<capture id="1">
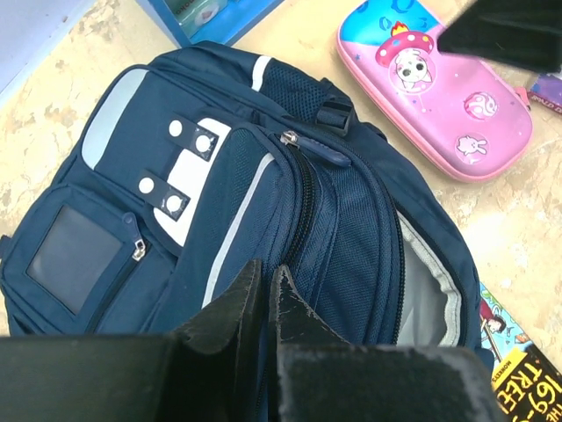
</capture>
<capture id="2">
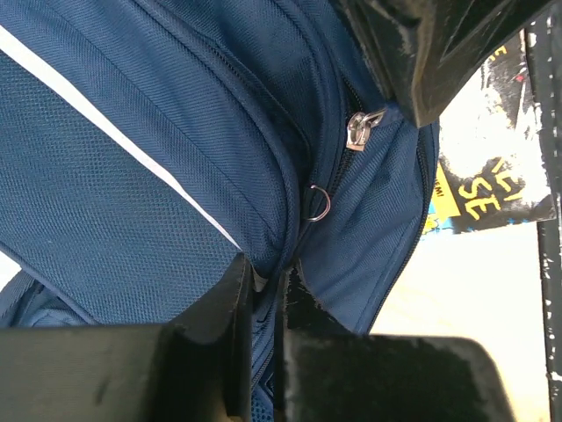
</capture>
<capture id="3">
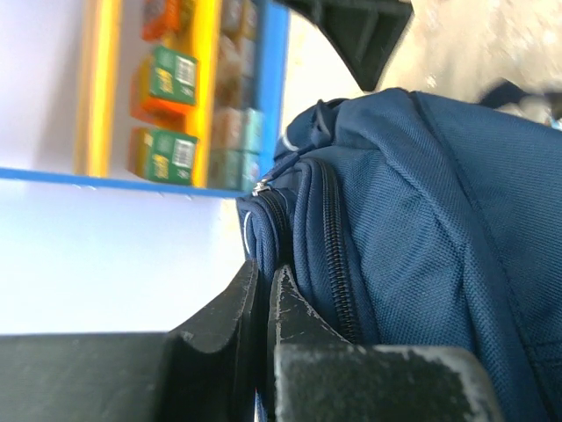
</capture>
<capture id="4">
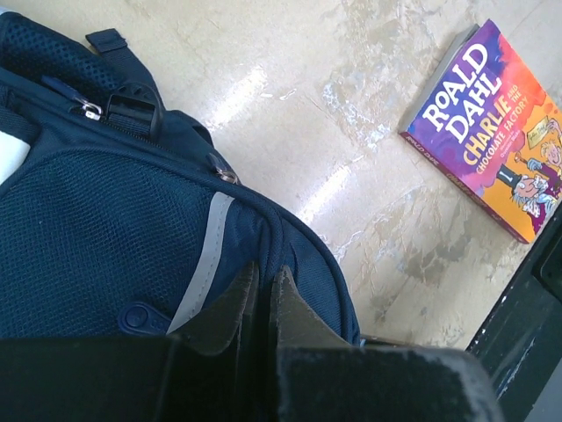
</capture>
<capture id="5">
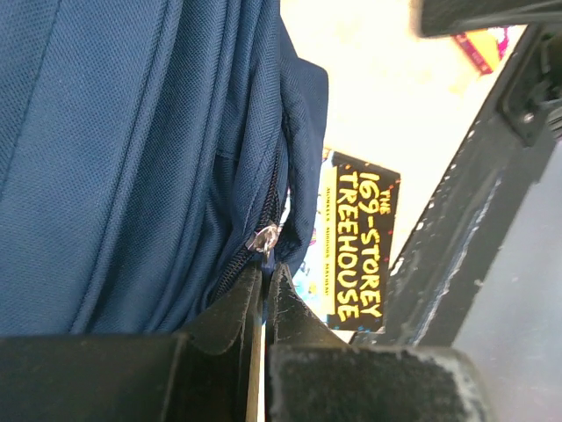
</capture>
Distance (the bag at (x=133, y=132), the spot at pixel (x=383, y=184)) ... 8.0 inches
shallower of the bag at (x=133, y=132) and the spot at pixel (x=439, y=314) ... the bag at (x=133, y=132)
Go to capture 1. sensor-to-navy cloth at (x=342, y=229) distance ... 7.6 inches
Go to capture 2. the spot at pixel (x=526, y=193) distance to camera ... 7.6 inches
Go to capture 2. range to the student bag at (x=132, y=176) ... 5.9 inches
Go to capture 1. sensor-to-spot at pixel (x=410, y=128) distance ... 13.2 inches
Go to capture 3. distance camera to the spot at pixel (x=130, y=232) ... 24.8 inches
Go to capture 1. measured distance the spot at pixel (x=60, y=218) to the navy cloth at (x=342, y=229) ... 12.1 inches
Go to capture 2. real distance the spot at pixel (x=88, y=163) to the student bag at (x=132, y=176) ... 0.9 inches
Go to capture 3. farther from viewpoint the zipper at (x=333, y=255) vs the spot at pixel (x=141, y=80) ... the spot at pixel (x=141, y=80)
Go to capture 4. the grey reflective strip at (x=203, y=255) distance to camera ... 6.3 inches
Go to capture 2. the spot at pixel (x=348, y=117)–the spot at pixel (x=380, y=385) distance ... 4.5 inches
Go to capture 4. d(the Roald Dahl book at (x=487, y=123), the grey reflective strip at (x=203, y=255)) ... 12.3 inches
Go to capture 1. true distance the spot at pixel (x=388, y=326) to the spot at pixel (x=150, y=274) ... 9.1 inches
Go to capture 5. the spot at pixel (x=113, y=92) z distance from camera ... 4.5 inches
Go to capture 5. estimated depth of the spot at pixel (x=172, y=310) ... 5.4 inches
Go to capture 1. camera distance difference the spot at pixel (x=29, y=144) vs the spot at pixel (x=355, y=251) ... 9.4 inches
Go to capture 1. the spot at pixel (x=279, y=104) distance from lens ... 12.4 inches
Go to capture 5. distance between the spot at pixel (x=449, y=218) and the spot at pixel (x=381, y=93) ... 5.5 inches
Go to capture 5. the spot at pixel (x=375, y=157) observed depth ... 11.4 inches
